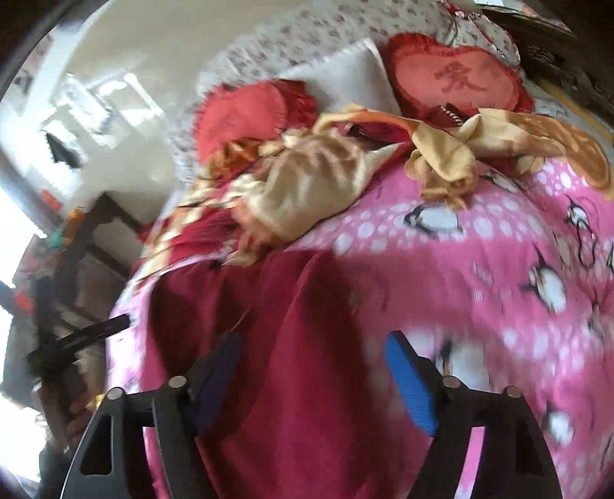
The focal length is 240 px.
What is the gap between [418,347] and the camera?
0.454 feet

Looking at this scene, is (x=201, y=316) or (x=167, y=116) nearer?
(x=201, y=316)

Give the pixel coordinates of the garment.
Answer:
(292, 369)

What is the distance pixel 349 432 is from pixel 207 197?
1.453 ft

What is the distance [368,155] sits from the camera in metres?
0.233

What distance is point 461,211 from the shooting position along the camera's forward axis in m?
0.174

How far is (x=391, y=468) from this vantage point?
0.380ft

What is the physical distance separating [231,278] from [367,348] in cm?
14.0

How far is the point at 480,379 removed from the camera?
11.5 centimetres

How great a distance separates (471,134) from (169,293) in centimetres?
43.5

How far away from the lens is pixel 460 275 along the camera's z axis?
0.153m

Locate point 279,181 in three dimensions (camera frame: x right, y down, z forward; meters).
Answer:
(-0.034, -0.102, 0.253)

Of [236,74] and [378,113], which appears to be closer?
[378,113]

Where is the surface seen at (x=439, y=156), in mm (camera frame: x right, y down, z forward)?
(133, -118, 194)

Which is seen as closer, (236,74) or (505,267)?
(505,267)

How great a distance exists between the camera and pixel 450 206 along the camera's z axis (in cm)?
18.2

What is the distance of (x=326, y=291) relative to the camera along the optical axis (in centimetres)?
17.7

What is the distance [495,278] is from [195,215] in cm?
42.3
